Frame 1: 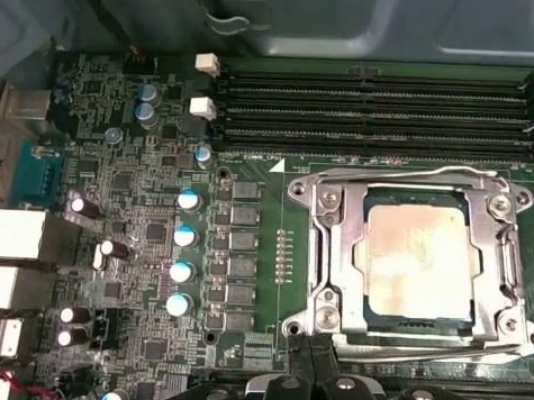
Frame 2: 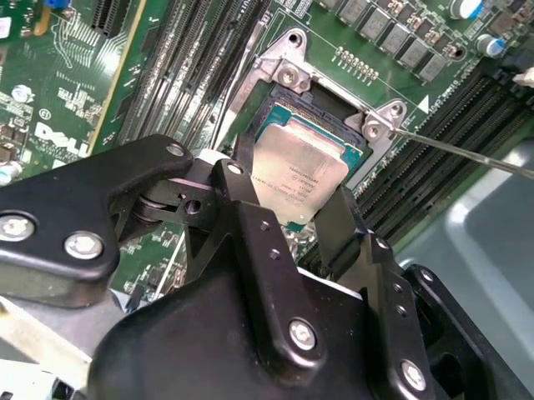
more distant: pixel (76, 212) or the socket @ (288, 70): socket @ (288, 70)
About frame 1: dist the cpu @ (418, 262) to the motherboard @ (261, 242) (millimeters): 62
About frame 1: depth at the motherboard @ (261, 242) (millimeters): 183
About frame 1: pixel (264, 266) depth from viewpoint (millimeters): 181
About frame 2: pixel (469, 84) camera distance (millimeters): 141
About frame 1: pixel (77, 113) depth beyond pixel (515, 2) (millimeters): 40
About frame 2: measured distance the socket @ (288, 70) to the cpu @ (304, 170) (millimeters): 43
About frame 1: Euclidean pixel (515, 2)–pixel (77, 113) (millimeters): 186
